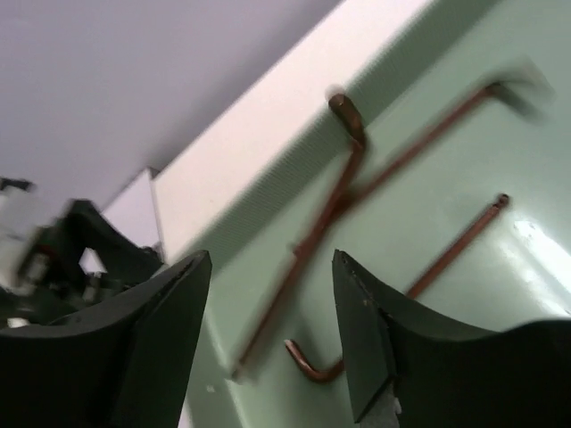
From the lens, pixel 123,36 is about 52.6 centimetres away.
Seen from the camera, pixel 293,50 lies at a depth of 59.2 centimetres.
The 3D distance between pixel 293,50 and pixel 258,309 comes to 50.0 centimetres.
